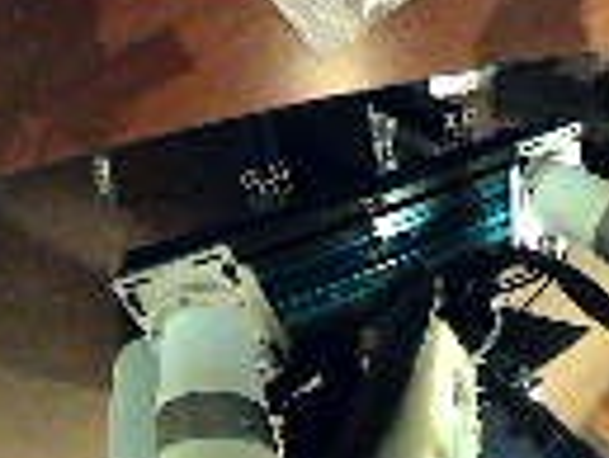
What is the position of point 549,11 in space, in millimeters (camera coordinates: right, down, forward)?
(228, -204, 243)

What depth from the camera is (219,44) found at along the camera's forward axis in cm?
22.8

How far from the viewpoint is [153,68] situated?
0.229m

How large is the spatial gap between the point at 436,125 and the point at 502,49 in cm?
15.8

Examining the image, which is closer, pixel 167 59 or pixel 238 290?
pixel 167 59

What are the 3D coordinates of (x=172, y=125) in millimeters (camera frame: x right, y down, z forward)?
(-96, -67, 252)

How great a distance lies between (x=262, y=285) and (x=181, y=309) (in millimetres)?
85

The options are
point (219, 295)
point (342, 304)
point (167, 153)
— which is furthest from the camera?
point (167, 153)

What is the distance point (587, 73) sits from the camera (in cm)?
62.4

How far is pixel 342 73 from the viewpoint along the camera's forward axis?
0.823 feet

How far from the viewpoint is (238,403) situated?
28.3 cm

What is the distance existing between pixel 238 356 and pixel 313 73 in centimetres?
24.7

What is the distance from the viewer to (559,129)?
37.4cm

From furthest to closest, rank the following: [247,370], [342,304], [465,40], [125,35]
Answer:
[342,304], [247,370], [465,40], [125,35]

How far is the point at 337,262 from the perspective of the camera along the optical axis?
0.406 m

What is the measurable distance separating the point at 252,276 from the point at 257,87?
197 millimetres

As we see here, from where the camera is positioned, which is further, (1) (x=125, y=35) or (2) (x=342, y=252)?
(2) (x=342, y=252)

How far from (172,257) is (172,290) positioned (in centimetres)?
3.2

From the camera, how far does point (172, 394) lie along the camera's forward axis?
287mm

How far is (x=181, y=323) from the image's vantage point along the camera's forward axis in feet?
1.178

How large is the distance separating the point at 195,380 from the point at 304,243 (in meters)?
0.167

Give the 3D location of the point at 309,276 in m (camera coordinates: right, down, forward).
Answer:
(0.004, 0.051, 0.407)

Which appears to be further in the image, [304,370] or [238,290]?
[304,370]
